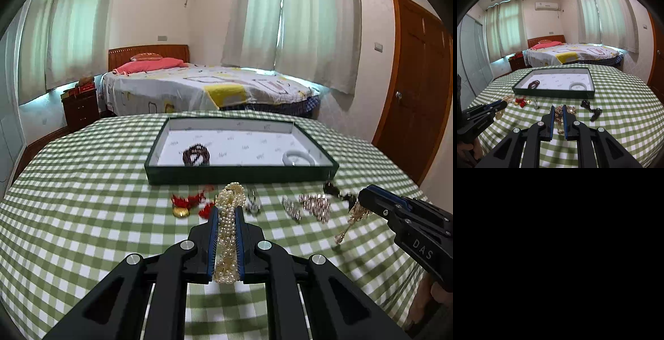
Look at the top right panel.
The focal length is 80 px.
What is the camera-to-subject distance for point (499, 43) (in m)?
1.581

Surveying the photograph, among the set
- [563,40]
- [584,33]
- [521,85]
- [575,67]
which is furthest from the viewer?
[563,40]

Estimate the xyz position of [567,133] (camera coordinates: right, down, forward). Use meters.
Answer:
(0.009, 0.042, 0.067)

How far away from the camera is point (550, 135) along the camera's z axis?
0.215 feet

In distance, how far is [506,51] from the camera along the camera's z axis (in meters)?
1.847

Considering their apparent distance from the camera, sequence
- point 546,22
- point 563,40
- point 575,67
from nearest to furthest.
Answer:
point 575,67 < point 546,22 < point 563,40

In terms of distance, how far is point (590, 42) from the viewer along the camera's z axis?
161.9cm

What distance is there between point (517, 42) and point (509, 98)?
2545 millimetres

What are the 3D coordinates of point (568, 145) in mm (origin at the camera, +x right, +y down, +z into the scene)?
(22, 121, 138)

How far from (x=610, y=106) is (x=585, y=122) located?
0.345ft

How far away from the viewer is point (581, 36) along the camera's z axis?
5.796ft

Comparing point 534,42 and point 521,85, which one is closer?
point 521,85

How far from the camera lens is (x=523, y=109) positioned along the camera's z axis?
24.5 cm

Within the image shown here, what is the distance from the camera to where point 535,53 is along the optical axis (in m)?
1.191

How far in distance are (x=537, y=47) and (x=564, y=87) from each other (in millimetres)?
2074

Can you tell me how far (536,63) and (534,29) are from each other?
181.3 centimetres

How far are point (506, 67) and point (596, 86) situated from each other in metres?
2.716

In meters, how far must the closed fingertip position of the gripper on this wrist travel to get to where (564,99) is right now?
0.139

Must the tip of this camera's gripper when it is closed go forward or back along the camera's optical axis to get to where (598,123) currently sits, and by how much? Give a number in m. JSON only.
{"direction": "forward", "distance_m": 0.040}

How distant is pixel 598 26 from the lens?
121.8 cm

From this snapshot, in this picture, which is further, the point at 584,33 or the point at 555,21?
the point at 555,21

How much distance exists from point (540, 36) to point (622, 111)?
292.3 centimetres

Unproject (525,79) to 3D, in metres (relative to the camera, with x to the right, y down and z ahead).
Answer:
(-0.178, -0.050, 0.407)

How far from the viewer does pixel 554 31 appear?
2373mm

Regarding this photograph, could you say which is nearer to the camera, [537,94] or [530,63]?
[537,94]

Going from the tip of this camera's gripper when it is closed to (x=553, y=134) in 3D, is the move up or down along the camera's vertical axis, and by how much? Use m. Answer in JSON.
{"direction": "down", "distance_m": 0.072}

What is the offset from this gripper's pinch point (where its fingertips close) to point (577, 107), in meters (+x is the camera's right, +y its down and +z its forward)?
(0.056, 0.019, 0.100)
